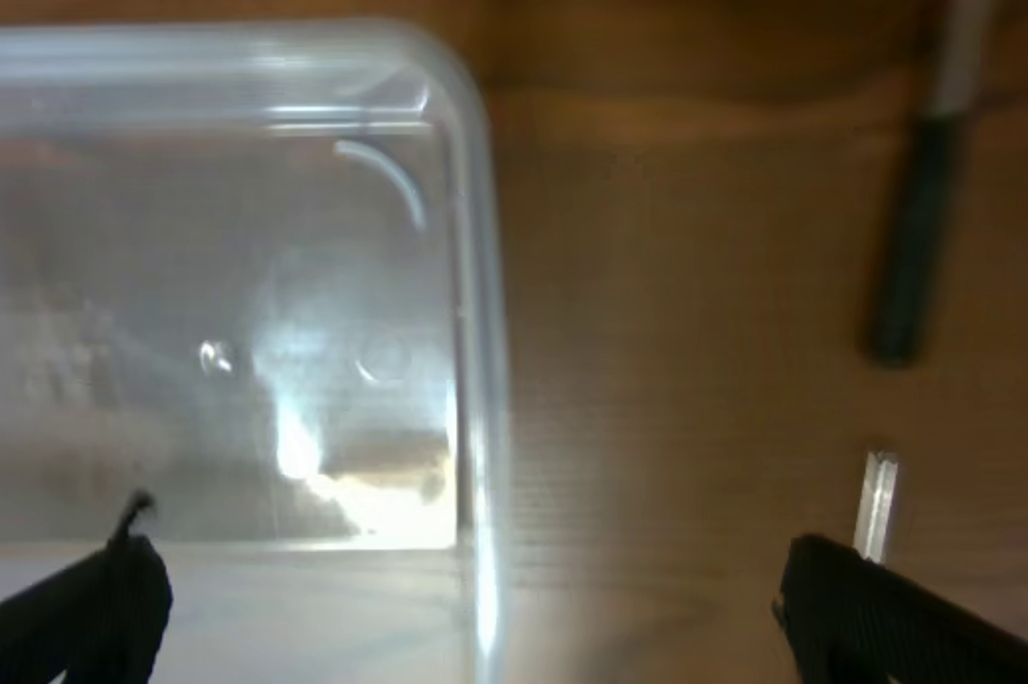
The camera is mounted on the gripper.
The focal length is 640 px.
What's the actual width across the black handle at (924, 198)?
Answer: 1.5 cm
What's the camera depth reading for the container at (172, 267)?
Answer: 22.5 cm
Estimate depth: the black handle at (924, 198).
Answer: 20.3 cm
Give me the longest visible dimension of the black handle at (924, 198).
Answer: 8.1 cm
